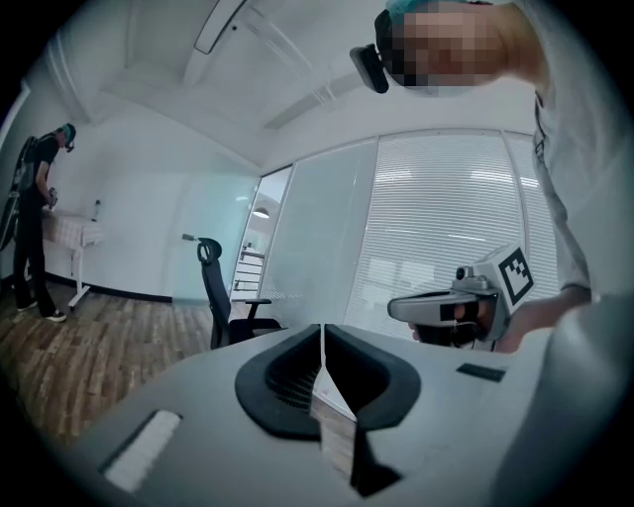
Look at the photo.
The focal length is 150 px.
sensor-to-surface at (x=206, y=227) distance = 6 ft
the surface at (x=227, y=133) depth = 6 ft
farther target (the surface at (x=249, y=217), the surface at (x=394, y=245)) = the surface at (x=249, y=217)
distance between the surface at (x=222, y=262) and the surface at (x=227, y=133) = 7 ft
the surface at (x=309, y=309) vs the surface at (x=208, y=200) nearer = the surface at (x=309, y=309)
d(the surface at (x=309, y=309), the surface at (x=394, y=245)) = 3 ft
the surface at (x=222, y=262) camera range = 7 ft
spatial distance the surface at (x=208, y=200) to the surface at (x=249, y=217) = 2 ft
